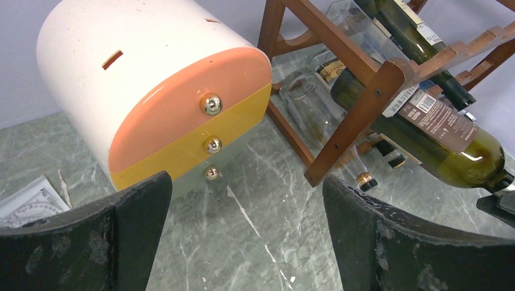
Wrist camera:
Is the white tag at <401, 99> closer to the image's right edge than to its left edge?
yes
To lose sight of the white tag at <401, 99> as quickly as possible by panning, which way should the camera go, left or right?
left
